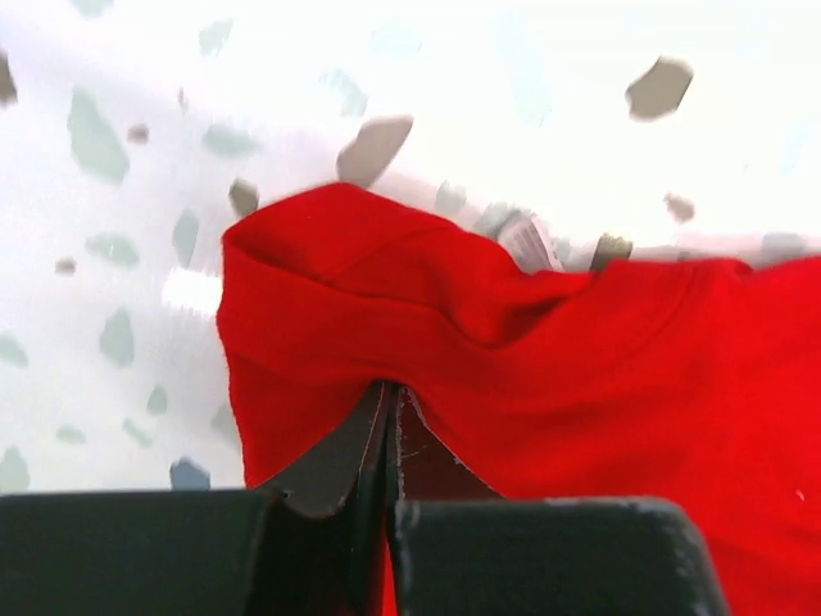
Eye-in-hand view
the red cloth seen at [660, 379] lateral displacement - right 8.1 cm
